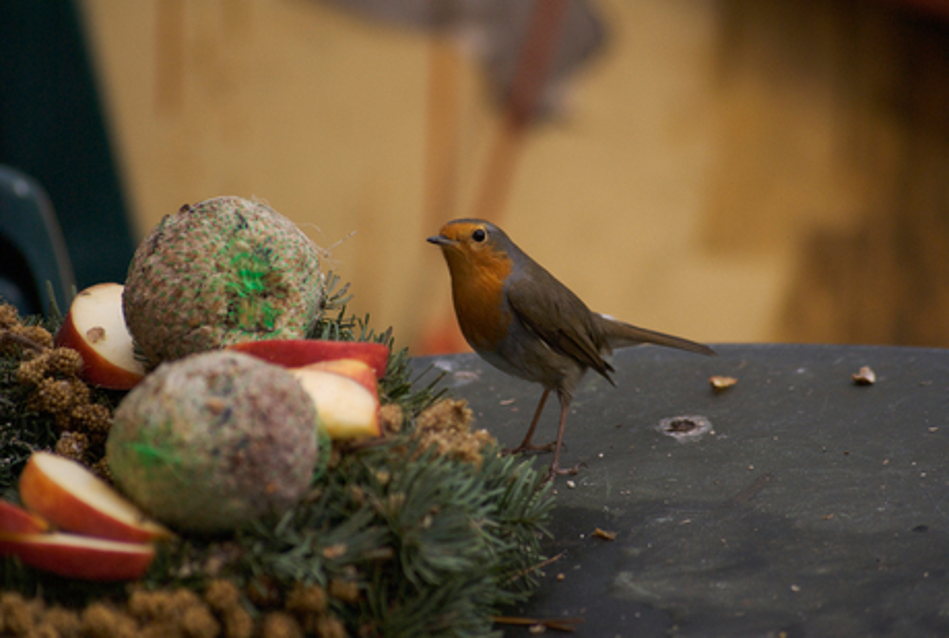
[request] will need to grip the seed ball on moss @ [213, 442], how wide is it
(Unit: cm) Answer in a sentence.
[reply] From the image, the width of the seed ball on moss @ [213, 442] is estimated at 6 cm.
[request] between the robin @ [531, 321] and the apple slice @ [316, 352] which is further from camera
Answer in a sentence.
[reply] Looking at the robin @ [531, 321] and the apple slice @ [316, 352], the one further back is the robin.
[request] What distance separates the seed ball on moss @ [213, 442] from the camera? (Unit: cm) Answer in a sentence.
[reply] The range from the camera to the seed ball on moss @ [213, 442] is 36 cm.
